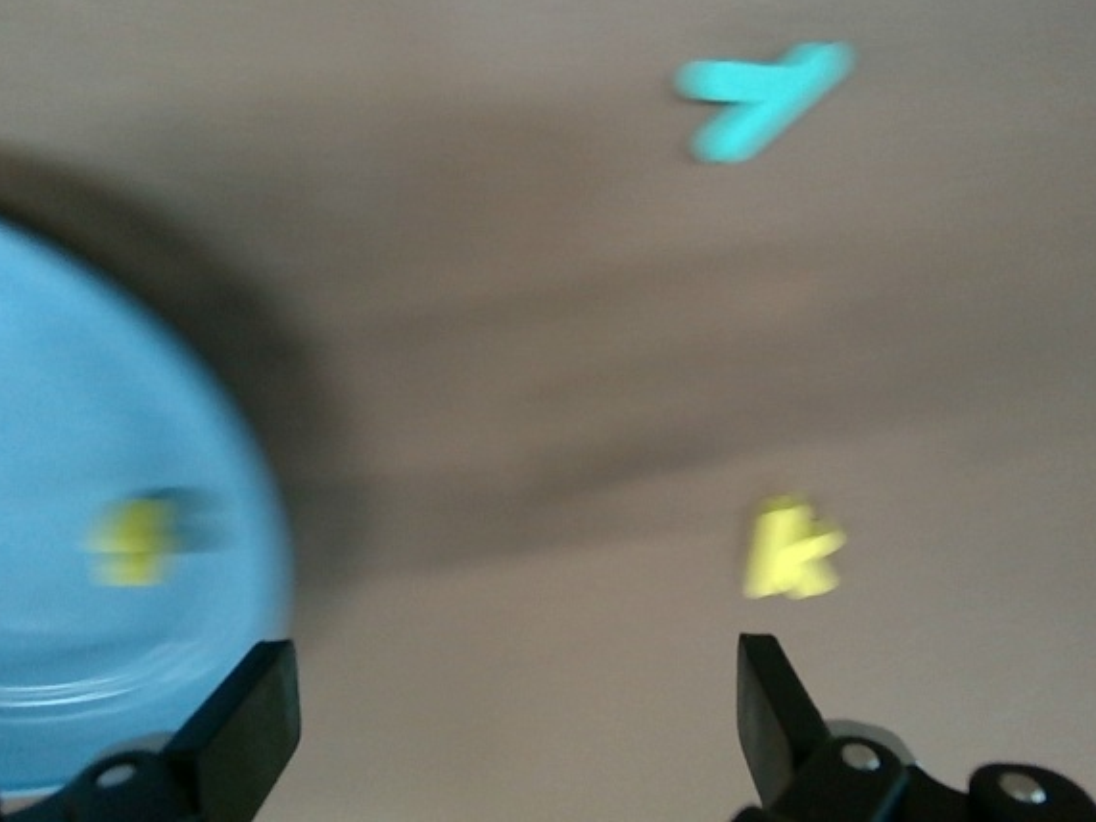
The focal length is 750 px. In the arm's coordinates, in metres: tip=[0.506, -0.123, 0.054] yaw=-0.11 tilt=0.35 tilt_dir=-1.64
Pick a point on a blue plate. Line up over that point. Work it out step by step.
Blue plate: at (64, 477)
Going straight down, the gripper lands at: (528, 485)
Error right in the picture ~ -0.132 m
Error up in the picture ~ 0.013 m
Picture right, in the arm's axes = (cos(yaw), sin(yaw)) = (cos(-0.11), sin(-0.11)) = (0.994, -0.110)
Picture up, in the arm's axes = (-sin(yaw), cos(yaw)) = (0.110, 0.994)
Move = error right * picture right + error up * picture up = -0.132 * (0.994, -0.110) + 0.013 * (0.110, 0.994) = (-0.130, 0.027) m
New position = tip + move = (0.506, -0.123) + (-0.130, 0.027) = (0.376, -0.096) m
Distance to move = sqrt((-0.130)**2 + 0.027**2) = 0.133 m
Lined up to begin with (within 0.02 m)? 0.133 >= 0.02, so no
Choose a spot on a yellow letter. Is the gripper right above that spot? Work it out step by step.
Yellow letter: at (135, 540)
Going straight down, the gripper lands at: (528, 485)
Error right in the picture ~ -0.113 m
Error up in the picture ~ -0.005 m
Picture right, in the arm's axes = (cos(yaw), sin(yaw)) = (cos(-0.11), sin(-0.11)) = (0.994, -0.110)
Picture up, in the arm's axes = (-sin(yaw), cos(yaw)) = (0.110, 0.994)
Move = error right * picture right + error up * picture up = -0.113 * (0.994, -0.110) + (-0.005) * (0.110, 0.994) = (-0.113, 0.007) m
New position = tip + move = (0.506, -0.123) + (-0.113, 0.007) = (0.393, -0.116) m
Distance to move = sqrt((-0.113)**2 + 0.007**2) = 0.113 m
Lined up (within 0.02 m)? 0.113 >= 0.02, so no
